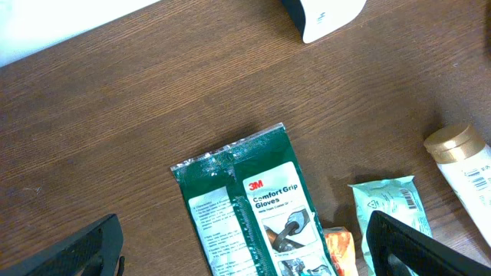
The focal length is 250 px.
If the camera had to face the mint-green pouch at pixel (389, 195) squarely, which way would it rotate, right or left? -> Right.
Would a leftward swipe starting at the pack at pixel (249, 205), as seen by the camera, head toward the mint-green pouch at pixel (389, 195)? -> No.
